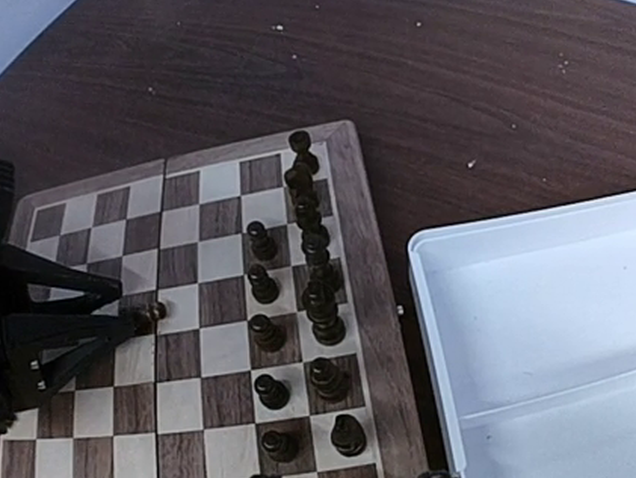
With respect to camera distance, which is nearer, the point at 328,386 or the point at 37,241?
the point at 328,386

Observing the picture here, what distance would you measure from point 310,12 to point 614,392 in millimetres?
438

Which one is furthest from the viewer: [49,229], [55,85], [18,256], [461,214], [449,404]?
[55,85]

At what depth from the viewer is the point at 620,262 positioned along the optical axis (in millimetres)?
293

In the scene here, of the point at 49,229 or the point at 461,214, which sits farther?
the point at 49,229

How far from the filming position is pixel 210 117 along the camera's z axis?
42.9cm

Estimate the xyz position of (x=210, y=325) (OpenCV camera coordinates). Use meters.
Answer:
(-0.063, 0.051, 0.297)

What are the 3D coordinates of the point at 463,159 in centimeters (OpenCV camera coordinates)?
(10.6, -5.8, 36.1)

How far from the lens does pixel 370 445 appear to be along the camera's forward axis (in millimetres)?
248

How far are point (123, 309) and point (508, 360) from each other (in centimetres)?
23.8

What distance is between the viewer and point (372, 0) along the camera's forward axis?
0.488m

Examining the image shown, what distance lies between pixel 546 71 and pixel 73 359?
42.0cm

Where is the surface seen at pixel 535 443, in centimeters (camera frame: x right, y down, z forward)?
(11.8, 11.3, 24.8)

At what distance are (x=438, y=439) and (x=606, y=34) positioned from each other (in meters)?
0.407

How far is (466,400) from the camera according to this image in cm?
26.8

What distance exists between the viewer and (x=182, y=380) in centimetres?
28.1

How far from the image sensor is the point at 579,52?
40.5 centimetres

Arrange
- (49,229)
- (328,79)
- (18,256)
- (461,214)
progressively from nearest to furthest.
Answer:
(18,256), (461,214), (49,229), (328,79)

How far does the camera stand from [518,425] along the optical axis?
256mm

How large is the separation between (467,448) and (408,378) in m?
0.052

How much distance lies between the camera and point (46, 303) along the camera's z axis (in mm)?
280

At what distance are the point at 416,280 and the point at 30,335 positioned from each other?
8.07 inches

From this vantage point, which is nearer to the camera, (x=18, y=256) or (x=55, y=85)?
(x=18, y=256)
